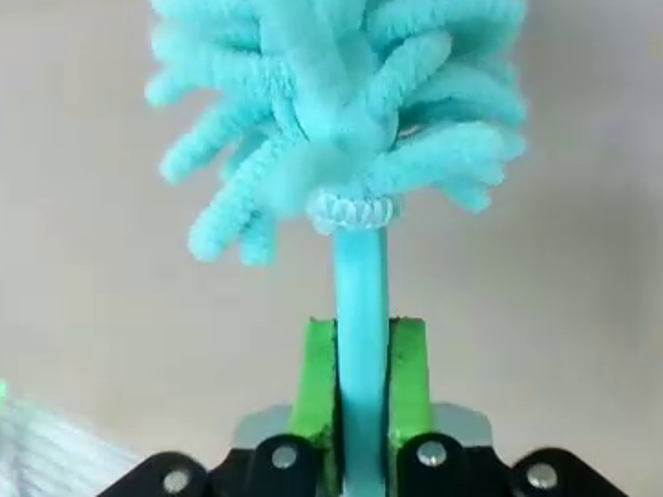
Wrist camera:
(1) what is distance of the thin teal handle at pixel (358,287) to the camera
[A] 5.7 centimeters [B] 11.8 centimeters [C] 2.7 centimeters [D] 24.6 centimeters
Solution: [B] 11.8 centimeters
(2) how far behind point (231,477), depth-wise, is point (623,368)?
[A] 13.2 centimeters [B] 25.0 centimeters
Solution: [B] 25.0 centimeters
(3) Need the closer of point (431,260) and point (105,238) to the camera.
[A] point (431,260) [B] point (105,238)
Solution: [A] point (431,260)
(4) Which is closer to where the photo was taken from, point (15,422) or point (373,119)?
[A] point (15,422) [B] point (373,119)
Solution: [B] point (373,119)
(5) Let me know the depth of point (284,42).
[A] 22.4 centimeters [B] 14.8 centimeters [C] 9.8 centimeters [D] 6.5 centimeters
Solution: [C] 9.8 centimeters
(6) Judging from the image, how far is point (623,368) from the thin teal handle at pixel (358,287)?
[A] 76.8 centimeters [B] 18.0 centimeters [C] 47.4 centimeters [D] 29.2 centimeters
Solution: [D] 29.2 centimeters
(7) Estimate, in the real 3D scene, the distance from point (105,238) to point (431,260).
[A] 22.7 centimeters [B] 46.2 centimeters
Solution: [A] 22.7 centimeters
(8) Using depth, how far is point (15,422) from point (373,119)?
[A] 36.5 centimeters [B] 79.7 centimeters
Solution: [B] 79.7 centimeters
